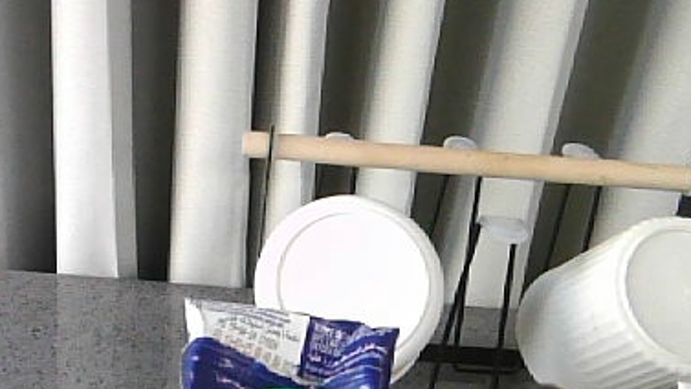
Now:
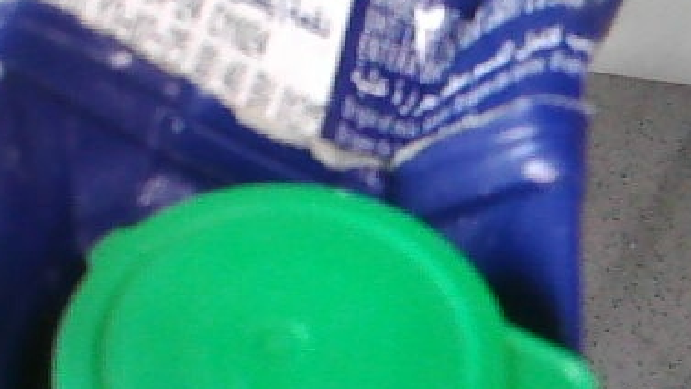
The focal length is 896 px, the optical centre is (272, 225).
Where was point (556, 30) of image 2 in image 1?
moved
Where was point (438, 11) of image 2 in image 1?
moved
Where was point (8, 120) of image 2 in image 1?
on the gripper
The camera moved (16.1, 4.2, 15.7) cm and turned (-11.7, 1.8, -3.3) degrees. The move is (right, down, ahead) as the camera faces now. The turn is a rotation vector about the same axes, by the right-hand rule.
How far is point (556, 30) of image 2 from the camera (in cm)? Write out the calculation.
Match in image 1: it moved, so can't triangulate
Estimated depth ≈ 7.6 cm
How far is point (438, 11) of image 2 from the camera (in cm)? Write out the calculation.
Match in image 1: it moved, so can't triangulate
Estimated depth ≈ 8.4 cm
